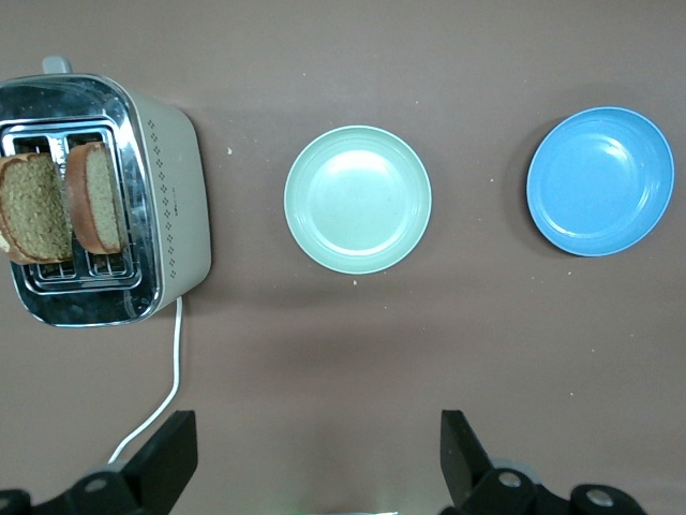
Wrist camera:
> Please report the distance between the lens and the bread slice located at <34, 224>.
39.5 cm
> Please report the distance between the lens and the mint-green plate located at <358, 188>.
57.5 cm
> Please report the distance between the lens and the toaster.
38.8 cm
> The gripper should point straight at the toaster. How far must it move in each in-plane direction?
left 26.2 cm, then up 18.5 cm
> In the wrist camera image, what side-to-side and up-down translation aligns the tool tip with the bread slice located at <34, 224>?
left 29.0 cm, then up 7.7 cm
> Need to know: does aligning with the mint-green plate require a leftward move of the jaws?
no
